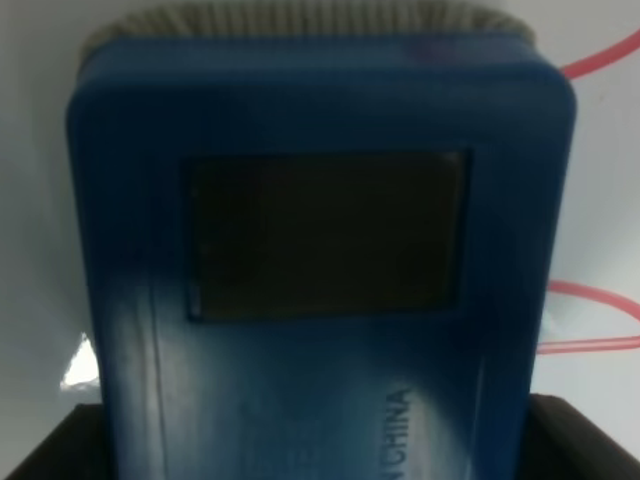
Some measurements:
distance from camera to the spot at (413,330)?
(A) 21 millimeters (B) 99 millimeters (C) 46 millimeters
(B)
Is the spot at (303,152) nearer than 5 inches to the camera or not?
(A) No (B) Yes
(B)
